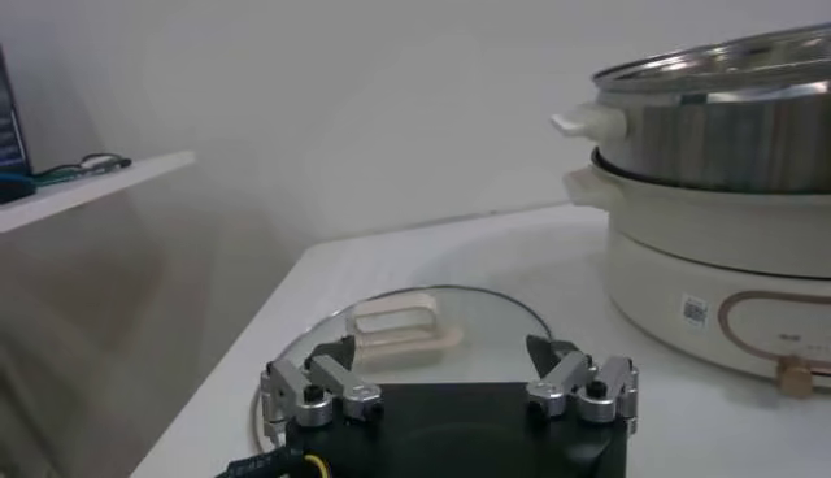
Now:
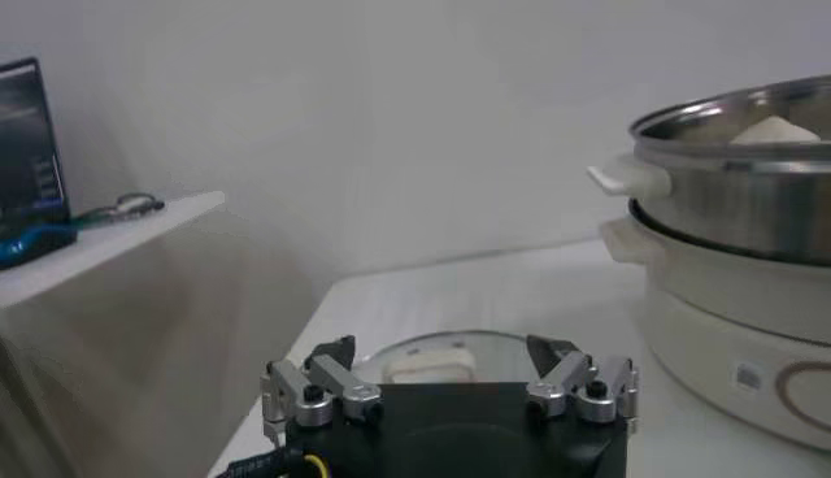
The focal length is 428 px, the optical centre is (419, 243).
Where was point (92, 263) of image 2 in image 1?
[50, 210]
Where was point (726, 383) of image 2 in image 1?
[675, 320]
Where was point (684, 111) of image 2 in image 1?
[646, 66]
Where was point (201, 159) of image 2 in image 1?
[171, 119]
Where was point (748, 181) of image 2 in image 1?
[702, 113]
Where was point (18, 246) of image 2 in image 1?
out of view
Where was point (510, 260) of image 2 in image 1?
[483, 223]
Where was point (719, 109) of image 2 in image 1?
[681, 65]
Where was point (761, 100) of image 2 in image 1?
[721, 56]
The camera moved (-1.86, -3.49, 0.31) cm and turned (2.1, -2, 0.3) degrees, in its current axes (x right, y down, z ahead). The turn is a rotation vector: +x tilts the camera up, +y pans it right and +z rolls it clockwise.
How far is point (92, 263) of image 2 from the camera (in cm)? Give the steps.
In image 1: (50, 210)
Lens distortion: small
Corrected for the turn = (50, 210) rotated by (-2.1, 2, -0.3) degrees = (76, 228)
Parallax in y = 228 - 263 = -35 px
Pixels from centre = 228 - 243 = -15 px
Depth = (focal length × move down - pixels from centre × move ahead) / parallax = (428 × (-3.49) - (-15) × 0.31) / (-35) = (-1493.72 - (-4.65)) / (-35) = -1489.07 / (-35) = 42.5 cm
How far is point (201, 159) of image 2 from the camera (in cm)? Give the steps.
In image 1: (171, 119)
Lens distortion: small
Corrected for the turn = (171, 119) rotated by (-2.1, 2, -0.3) degrees = (192, 139)
Parallax in y = 139 - 159 = -20 px
Pixels from centre = 139 - 243 = -104 px
Depth = (focal length × move down - pixels from centre × move ahead) / parallax = (428 × (-3.49) - (-104) × 0.31) / (-20) = (-1493.72 - (-32.24)) / (-20) = -1461.48 / (-20) = 73.1 cm
